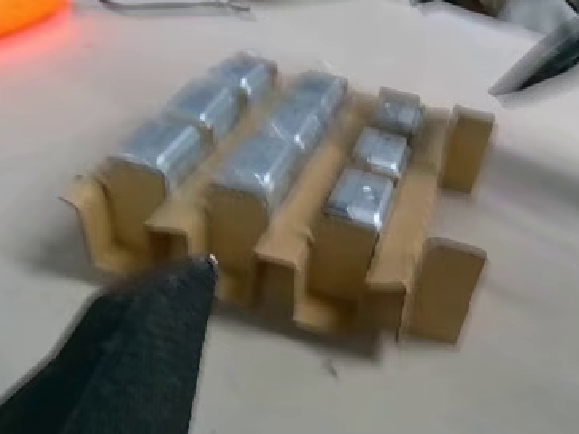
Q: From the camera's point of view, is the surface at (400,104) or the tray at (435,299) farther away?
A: surface at (400,104)
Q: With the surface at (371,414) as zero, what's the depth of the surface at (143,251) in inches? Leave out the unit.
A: 2.3
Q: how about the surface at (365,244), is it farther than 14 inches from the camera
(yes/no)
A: No
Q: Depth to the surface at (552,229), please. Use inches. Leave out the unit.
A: 13.6
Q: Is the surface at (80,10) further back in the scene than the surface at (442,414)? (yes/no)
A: Yes
